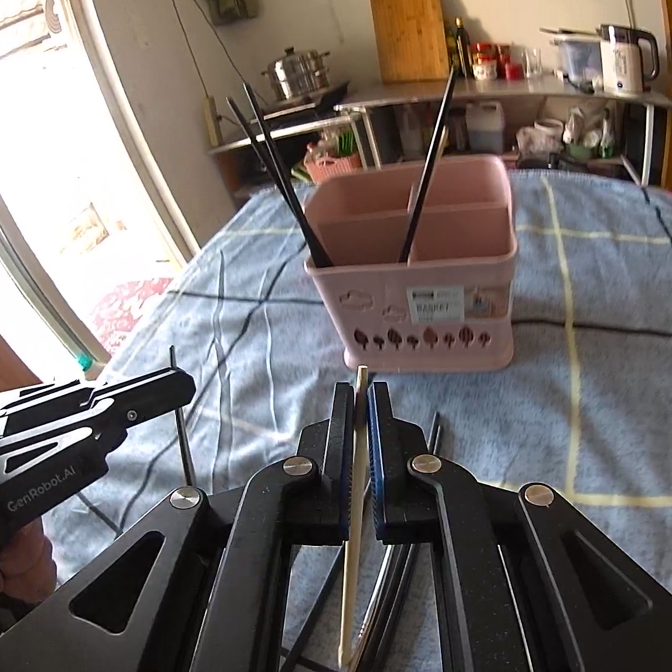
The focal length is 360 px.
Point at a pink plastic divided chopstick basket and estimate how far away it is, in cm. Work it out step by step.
Position in the image: (432, 313)
Endpoints: (306, 270), (514, 261)
Size in pixels = sqrt((514 - 306)^2 + (270 - 261)^2) = 208 px
Physical size: about 14.0 cm
Distance from the camera = focal length * physical size / size in pixels = 360 * 14.0 / 208 = 24.2 cm
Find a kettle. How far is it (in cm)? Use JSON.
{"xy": [617, 64], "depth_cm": 68.7}
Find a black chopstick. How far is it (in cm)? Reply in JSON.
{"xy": [403, 255], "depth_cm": 24.7}
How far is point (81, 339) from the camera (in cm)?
105.4
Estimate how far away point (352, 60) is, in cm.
139.4
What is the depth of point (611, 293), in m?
0.287
